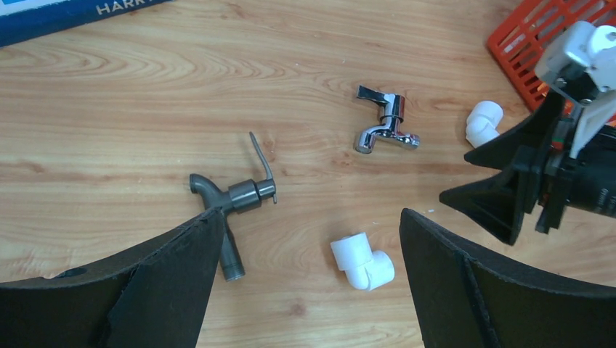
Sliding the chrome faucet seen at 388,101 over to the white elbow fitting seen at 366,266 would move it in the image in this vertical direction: down.
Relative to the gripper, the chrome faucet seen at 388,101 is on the right.
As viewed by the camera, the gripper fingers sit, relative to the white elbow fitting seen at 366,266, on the left.
